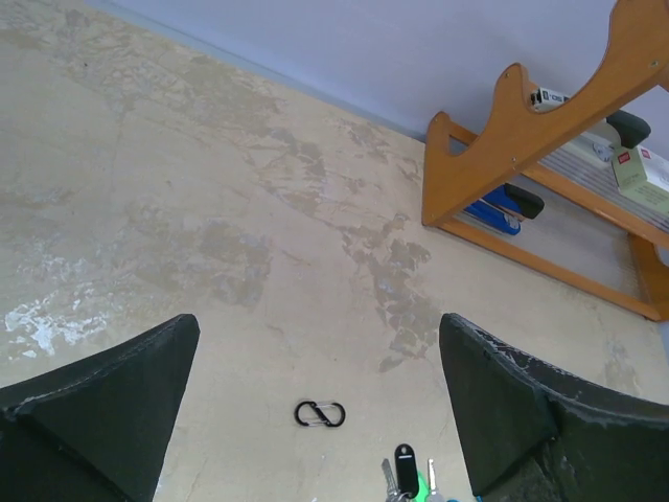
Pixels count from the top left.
Q1. Identify whether the black clip at <317, 407> is left or right of the gripper in the image.
A1. Left.

Q2. what's the forward distance to the black clip at <317, 407> from the fingertips along the gripper's pointing direction
Use cm. Roughly is fine. Say it as you would aloud.
A2. Seven centimetres.

